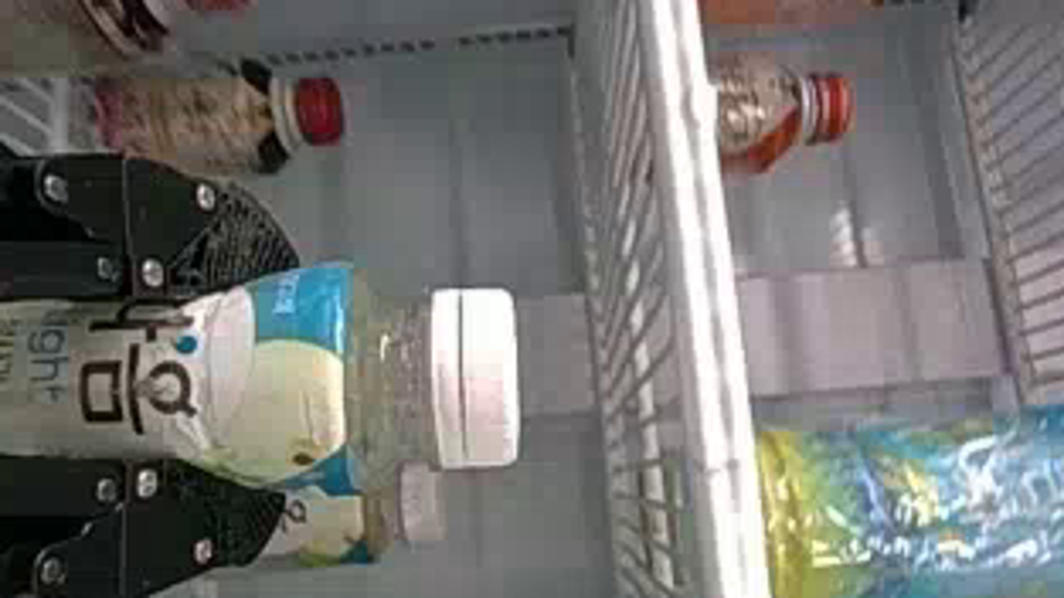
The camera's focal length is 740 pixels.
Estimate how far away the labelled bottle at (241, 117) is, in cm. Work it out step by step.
Real size ~ 12.7 cm
Edges: (96, 117), (341, 117)
Apparent size = 341 - 96 = 245 px
Distance from the camera = focal length * real size / apparent size = 740 * 12.7 / 245 = 38.4 cm
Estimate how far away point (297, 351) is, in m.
0.143
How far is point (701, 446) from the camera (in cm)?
17.2
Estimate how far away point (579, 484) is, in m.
0.518
